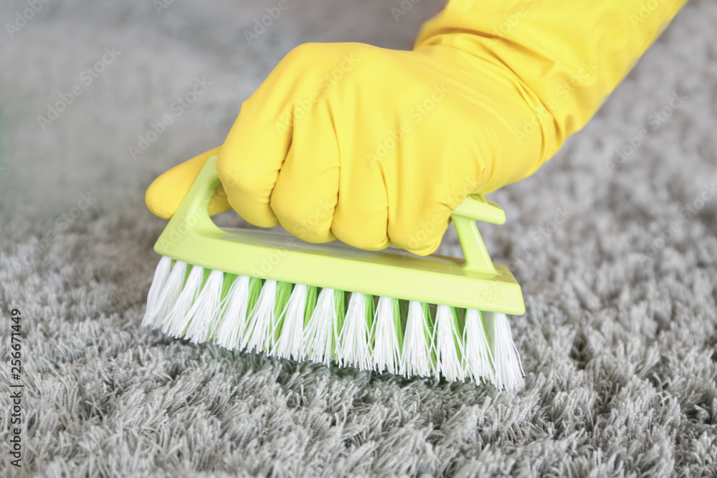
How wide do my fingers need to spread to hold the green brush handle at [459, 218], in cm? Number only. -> 2.9
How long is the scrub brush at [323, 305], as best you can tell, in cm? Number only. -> 14.4
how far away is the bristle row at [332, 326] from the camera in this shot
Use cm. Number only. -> 25.7
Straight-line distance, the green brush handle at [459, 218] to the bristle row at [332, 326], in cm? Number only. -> 6.7
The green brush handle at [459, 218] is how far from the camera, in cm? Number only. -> 26.3
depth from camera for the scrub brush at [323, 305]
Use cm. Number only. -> 25.6
